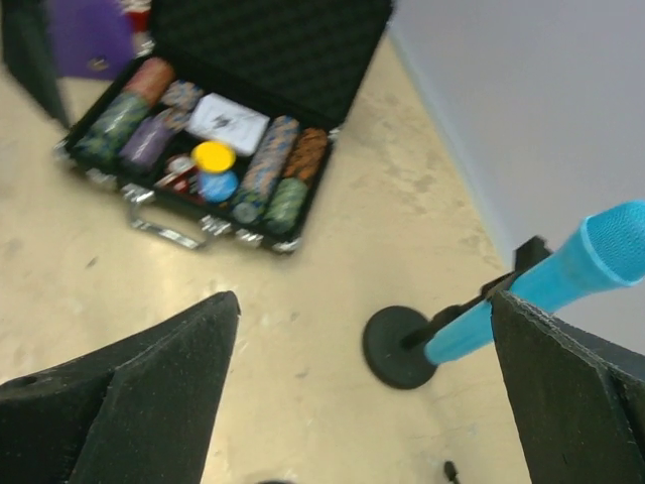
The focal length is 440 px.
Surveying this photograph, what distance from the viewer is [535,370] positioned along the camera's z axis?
0.106 metres

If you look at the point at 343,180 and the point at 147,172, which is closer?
the point at 147,172

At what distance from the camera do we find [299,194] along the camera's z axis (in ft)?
1.924

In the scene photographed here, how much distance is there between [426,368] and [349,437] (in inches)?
5.12

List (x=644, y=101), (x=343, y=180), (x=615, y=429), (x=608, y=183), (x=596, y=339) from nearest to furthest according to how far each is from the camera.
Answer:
(x=615, y=429)
(x=596, y=339)
(x=644, y=101)
(x=608, y=183)
(x=343, y=180)

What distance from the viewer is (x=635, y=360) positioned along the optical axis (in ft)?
0.263

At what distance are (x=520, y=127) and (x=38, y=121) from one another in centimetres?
66.8

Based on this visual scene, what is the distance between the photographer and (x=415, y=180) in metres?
0.710

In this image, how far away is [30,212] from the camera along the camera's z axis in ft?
1.742

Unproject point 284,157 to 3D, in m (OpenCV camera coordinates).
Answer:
(-0.050, -0.115, 0.612)

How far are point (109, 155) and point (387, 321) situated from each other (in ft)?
1.299

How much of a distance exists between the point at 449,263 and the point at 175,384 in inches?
23.45

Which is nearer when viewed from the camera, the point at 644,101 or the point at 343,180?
the point at 644,101

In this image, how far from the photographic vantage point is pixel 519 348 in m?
0.117

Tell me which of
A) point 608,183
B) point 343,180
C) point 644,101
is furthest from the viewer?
point 343,180

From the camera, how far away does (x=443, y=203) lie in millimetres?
706

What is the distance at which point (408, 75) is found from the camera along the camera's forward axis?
32.62 inches

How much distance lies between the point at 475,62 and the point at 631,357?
74.2 centimetres

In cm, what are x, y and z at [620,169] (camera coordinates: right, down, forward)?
(38.3, -9.3, 52.4)

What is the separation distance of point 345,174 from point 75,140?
352 millimetres

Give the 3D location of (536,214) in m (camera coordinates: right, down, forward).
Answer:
(0.334, -0.043, 0.651)

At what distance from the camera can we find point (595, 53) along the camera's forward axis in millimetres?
532

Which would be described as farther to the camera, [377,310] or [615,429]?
[377,310]
